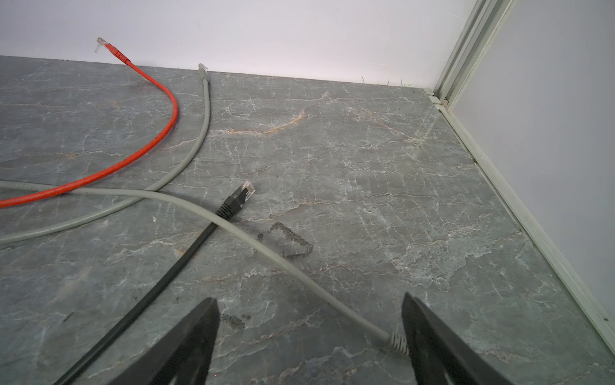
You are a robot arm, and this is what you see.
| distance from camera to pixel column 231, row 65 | 39cm |
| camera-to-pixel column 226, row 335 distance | 15cm |
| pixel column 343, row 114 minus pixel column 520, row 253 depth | 12cm |
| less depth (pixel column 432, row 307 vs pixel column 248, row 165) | Pixel column 432, row 307 |
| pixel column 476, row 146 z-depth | 33cm |
